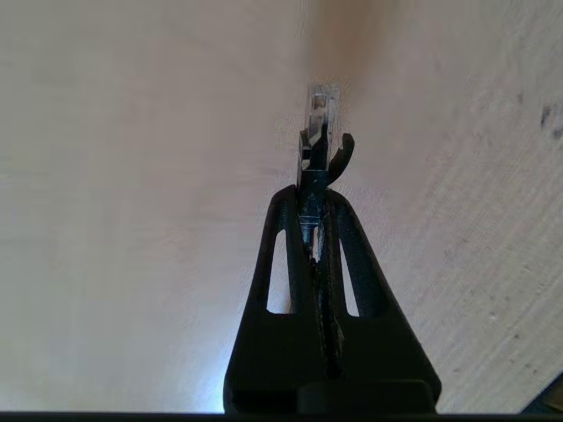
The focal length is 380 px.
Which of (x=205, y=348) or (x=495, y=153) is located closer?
(x=495, y=153)

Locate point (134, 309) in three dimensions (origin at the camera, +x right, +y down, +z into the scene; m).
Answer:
(-0.072, 0.048, 0.183)

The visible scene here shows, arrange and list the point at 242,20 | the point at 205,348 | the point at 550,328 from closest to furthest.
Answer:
the point at 242,20
the point at 550,328
the point at 205,348

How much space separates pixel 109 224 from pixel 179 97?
67mm

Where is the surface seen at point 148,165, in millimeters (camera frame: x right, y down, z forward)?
(-52, -18, 146)

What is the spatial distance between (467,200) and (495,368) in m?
0.085

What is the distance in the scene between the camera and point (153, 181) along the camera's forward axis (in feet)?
0.490

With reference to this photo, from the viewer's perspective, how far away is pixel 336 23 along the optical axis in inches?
4.38

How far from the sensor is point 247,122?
5.19 inches

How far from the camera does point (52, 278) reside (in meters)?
0.181

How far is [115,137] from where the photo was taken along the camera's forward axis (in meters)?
0.143

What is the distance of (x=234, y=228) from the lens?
15.3cm

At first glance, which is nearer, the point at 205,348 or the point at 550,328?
the point at 550,328

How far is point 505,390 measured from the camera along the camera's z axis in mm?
170

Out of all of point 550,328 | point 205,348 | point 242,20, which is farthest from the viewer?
point 205,348

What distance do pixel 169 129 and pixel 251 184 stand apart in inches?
1.41

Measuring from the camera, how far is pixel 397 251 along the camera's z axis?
0.469 feet

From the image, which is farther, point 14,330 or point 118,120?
point 14,330

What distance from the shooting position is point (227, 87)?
0.419 feet

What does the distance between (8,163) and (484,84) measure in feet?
0.585

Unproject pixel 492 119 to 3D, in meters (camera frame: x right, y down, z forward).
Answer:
(0.064, -0.028, 0.117)

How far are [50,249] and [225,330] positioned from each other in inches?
3.53

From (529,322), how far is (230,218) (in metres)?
0.126
